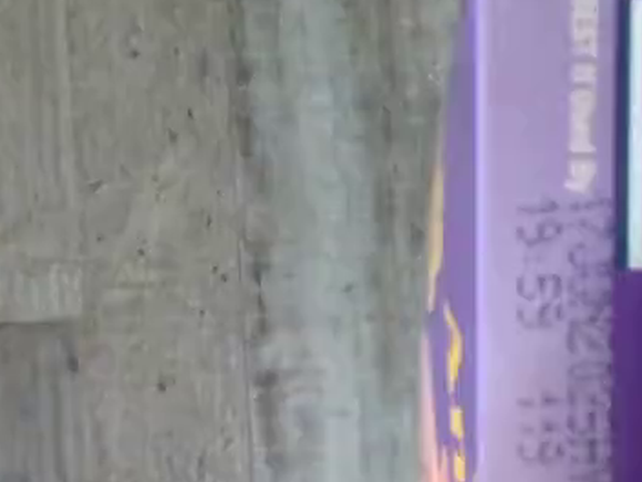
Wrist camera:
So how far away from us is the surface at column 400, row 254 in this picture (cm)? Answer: 39.5 centimetres
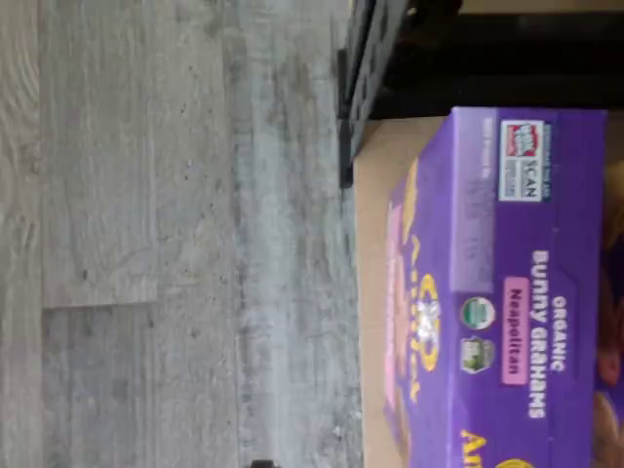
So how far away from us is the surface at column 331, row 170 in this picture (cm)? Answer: 45.9 centimetres
